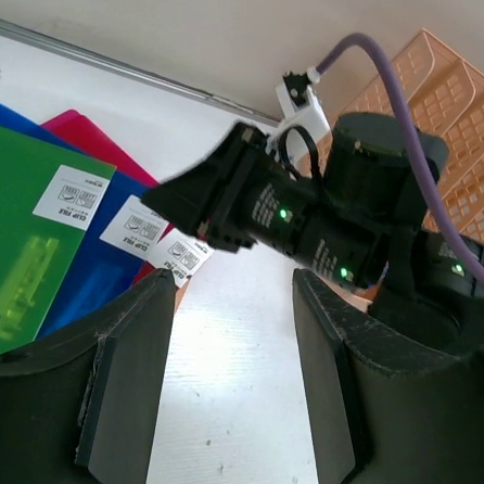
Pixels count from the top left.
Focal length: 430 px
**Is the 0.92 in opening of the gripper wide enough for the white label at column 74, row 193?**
Nope

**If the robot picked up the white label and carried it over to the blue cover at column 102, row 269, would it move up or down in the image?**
Down

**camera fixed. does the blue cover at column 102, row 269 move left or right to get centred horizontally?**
Right

